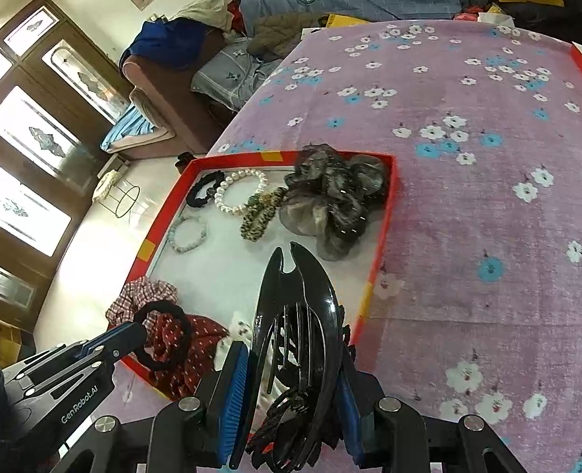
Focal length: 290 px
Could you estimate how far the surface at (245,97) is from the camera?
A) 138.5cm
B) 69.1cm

A

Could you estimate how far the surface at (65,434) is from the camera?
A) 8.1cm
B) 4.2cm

A

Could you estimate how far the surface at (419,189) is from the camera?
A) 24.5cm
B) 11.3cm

A

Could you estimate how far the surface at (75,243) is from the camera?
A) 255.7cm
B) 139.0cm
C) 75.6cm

A

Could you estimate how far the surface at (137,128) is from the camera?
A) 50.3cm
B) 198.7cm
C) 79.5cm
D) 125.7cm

B

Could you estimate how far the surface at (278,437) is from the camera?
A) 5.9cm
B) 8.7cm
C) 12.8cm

B

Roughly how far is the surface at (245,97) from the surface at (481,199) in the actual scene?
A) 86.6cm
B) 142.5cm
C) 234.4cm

B

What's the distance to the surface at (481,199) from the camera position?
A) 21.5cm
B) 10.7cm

A

